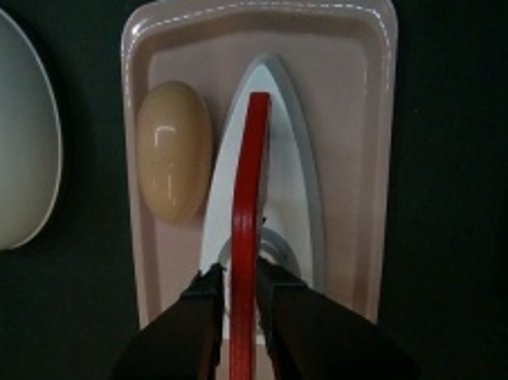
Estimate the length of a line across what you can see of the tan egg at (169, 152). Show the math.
Real size ≈ 4.3 cm
Edge pixels: (138, 152), (212, 152)
Size in the image = 212 - 138 = 74 px
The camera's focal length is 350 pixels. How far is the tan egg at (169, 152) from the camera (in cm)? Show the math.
Distance from the camera = focal length * real size / size in the image = 350 * 4.3 / 74 = 20.3 cm
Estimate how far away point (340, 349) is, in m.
0.079
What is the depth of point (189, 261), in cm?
24.2
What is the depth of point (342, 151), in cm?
20.4
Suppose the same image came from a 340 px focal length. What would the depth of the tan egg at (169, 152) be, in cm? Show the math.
Distance from the camera = focal length * real size / size in the image = 340 * 4.3 / 74 = 19.8 cm
